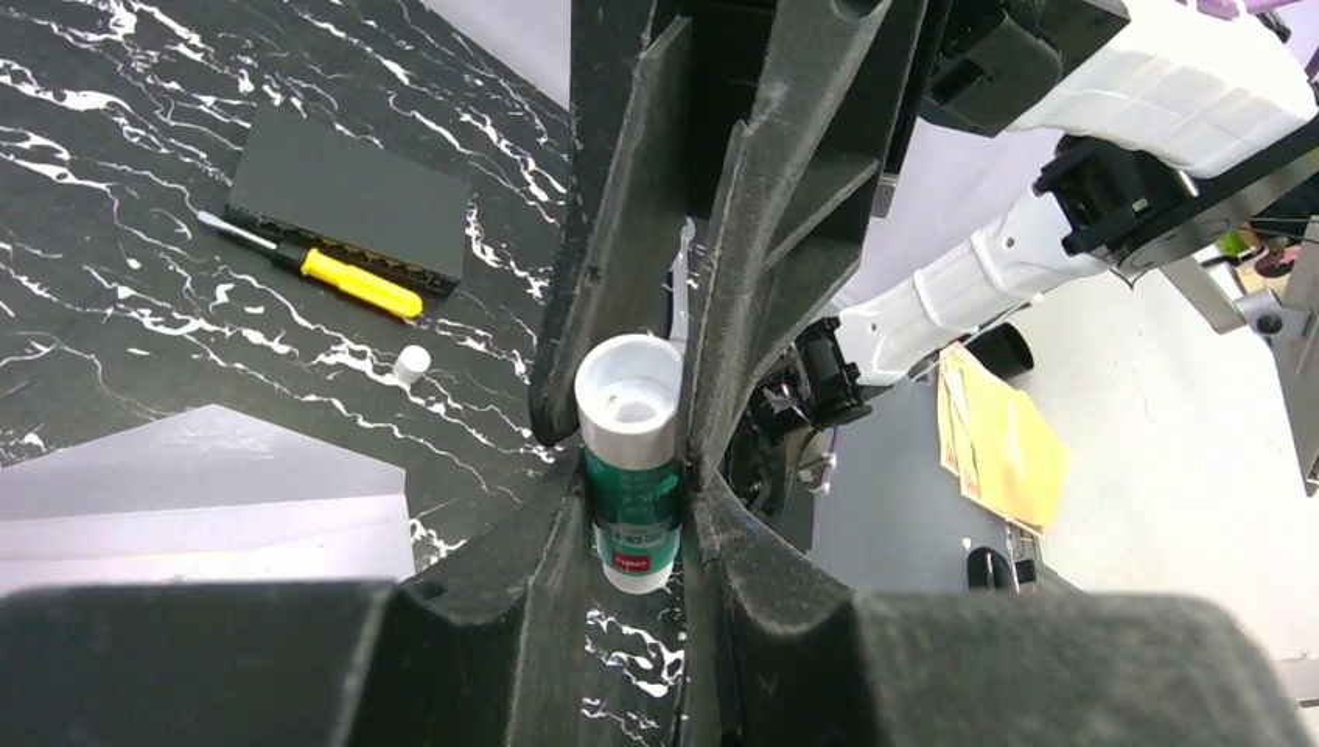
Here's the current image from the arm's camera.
The range from the camera to the glue stick at [629, 374] is 11.0 cm.
The straight-line distance between the small white cap at [414, 358] and the glue stick at [629, 374] is 38.6 cm.
The width of the glue stick at [629, 374] is 1.5 cm.
